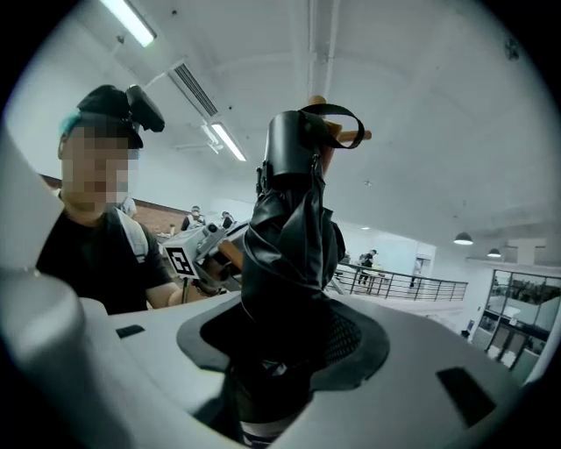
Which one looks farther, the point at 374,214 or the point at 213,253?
the point at 374,214

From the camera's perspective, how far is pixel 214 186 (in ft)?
13.233

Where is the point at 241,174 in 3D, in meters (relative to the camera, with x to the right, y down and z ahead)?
(-1.227, -1.602, 3.884)

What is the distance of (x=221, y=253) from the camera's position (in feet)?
0.599

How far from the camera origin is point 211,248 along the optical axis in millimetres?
195

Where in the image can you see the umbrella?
(293, 232)

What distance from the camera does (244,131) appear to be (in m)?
2.504

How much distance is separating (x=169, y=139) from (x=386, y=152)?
15.317ft

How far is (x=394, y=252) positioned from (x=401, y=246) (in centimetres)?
31.5

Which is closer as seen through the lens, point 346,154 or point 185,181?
point 346,154

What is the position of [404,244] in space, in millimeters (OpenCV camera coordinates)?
(4282, 647, 3598)

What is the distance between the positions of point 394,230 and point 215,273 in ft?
15.358

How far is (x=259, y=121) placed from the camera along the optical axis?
2160mm

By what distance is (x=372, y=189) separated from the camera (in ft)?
9.759

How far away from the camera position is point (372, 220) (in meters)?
3.410

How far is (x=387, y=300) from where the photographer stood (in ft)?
10.771

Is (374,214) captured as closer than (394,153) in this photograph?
No

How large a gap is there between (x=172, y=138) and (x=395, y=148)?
4.751 metres
